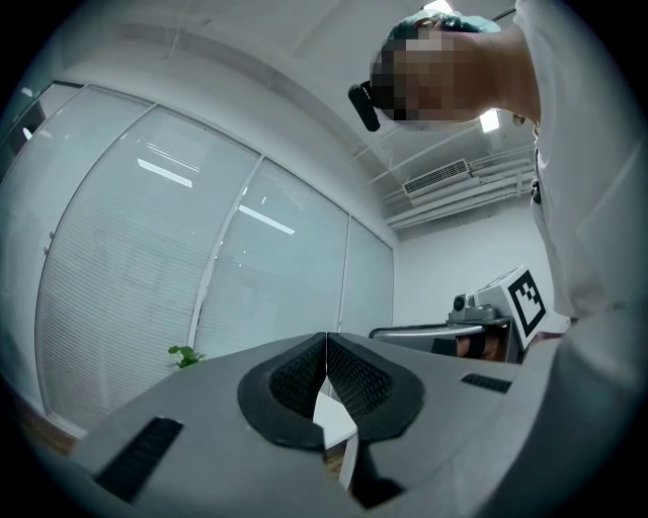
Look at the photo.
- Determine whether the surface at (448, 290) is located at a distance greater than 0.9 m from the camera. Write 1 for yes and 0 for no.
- 1
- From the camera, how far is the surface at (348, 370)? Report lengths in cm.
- about 7.5 cm
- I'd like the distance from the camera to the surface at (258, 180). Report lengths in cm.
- about 106.2 cm
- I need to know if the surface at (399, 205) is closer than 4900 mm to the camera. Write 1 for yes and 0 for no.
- 1
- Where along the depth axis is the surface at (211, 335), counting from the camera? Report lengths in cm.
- about 69.9 cm
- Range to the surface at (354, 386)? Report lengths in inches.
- about 2.8 in
